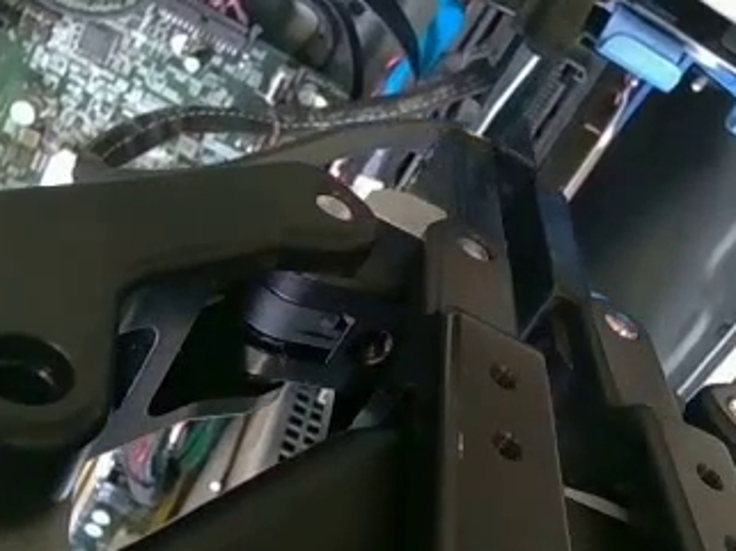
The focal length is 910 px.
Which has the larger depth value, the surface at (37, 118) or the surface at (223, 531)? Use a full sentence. Of the surface at (37, 118) and the surface at (223, 531), the one farther from the camera is the surface at (37, 118).
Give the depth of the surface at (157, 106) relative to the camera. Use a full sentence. The distance between the lens and the surface at (157, 106) is 33.2 centimeters.
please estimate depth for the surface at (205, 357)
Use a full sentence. The surface at (205, 357) sits 10.9 centimeters from the camera.
